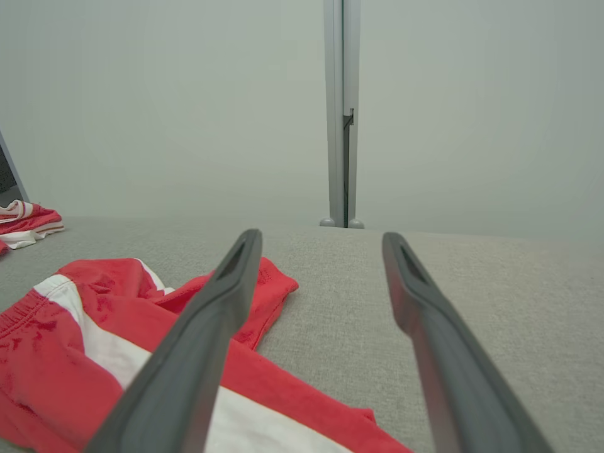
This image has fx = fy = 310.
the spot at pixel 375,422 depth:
7.6 in
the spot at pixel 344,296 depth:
11.9 in
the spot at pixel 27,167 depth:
37.5 in
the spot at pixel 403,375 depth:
8.7 in
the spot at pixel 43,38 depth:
29.6 in
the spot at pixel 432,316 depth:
2.8 in
